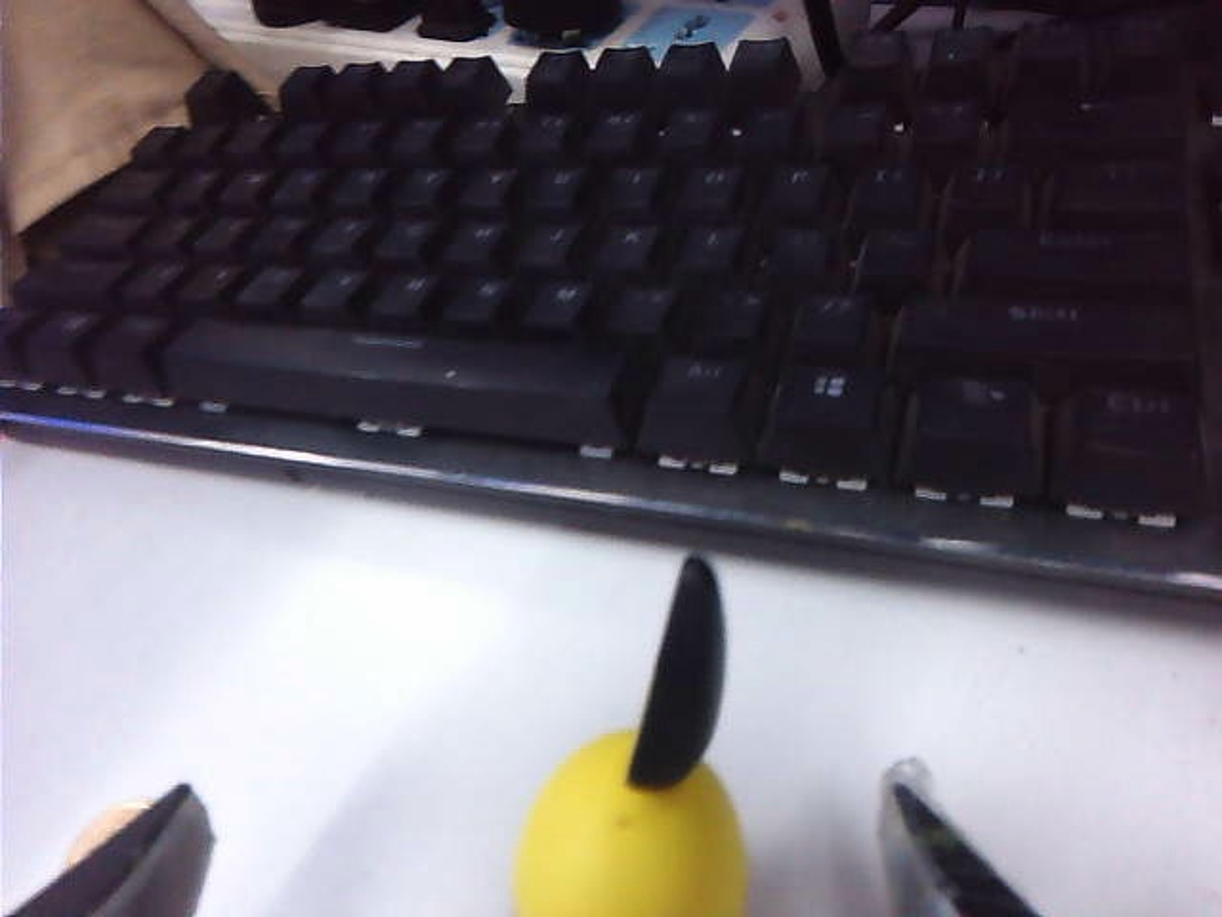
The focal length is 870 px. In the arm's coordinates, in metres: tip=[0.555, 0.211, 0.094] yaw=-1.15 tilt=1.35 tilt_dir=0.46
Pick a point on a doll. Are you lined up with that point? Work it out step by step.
Doll: pixel (631, 831)
Going straight down, the gripper lands at: (557, 824)
Error right in the picture ≈ 0.009 m
Error up in the picture ≈ -0.002 m
Picture right, in the arm's axes = (cos(yaw), sin(yaw)) = (cos(-1.15), sin(-1.15)) = (0.408, -0.913)
Picture up, in the arm's axes = (-sin(yaw), cos(yaw)) = (0.913, 0.408)
Move = error right × picture right + error up × picture up = 0.009 × (0.408, -0.913) + (-0.002) × (0.913, 0.408) = (0.002, -0.009) m
Goal = tip + move = (0.555, 0.211) + (0.002, -0.009) = (0.557, 0.202) m
Length of the move = √(0.002² + (-0.009)²) = 0.009 m
Lined up (within 0.02 m)? 0.009 < 0.02, so yes
